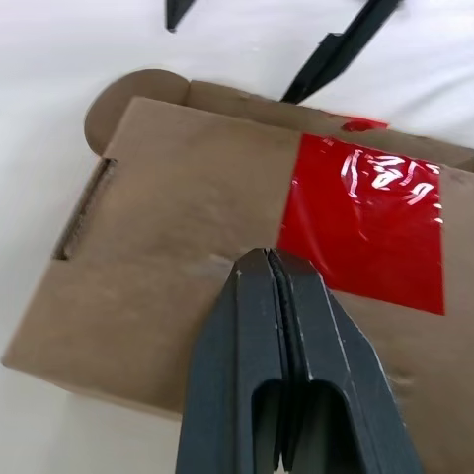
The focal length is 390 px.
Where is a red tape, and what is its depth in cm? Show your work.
Location: (363, 212)
Opposite edges: (287, 204), (441, 239)
Apparent size = √((441 − 287)² + (239 − 204)²) = 158 px
Real size ≈ 4.4 cm
Depth = focal length × real size / apparent size = 390 × 4.4 / 158 = 10.9 cm
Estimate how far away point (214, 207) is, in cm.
11.1
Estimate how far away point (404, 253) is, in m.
0.105
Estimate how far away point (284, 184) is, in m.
0.115
